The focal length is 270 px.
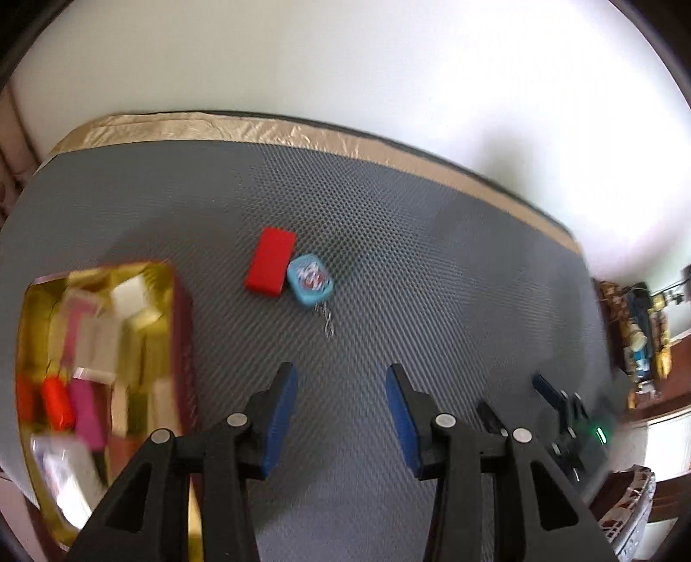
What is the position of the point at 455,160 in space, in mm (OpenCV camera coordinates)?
(219, -261, 425)

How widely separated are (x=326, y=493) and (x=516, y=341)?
299 millimetres

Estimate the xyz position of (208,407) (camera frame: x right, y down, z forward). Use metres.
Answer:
(-0.116, 0.098, 0.195)

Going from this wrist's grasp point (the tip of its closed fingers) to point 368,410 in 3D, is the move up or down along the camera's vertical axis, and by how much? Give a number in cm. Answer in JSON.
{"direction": "down", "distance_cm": 7.1}

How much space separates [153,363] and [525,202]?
0.713 metres

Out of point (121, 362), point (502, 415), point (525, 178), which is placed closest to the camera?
point (121, 362)

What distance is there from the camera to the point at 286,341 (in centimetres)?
23.6

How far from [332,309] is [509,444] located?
0.209 metres

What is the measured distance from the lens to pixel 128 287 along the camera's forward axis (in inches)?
6.74

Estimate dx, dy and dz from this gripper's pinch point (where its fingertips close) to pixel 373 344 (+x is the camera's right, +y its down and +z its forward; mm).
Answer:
(32, 12, 123)

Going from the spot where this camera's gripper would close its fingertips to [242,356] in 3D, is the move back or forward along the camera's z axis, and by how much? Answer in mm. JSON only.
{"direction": "forward", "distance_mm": 91}

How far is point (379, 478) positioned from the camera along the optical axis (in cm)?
20.3

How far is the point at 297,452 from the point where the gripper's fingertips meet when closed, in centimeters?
12.8

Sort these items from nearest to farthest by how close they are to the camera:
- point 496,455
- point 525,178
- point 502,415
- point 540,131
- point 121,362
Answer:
point 496,455, point 121,362, point 502,415, point 540,131, point 525,178

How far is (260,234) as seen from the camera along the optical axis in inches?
10.69

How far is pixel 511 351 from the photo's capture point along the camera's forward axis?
0.291 meters

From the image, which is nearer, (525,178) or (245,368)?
(245,368)

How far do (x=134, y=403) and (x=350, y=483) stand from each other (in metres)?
0.209

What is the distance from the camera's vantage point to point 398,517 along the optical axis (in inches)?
7.39

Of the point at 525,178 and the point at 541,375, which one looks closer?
the point at 541,375

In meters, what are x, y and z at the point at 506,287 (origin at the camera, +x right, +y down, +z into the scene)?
(0.240, -0.012, 0.330)

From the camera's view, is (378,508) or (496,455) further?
(378,508)

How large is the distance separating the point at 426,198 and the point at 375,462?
1.137ft

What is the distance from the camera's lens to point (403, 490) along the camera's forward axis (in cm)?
20.1

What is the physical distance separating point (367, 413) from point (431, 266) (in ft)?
0.614

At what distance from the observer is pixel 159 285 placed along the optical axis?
18.7 cm

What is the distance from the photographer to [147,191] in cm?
26.0
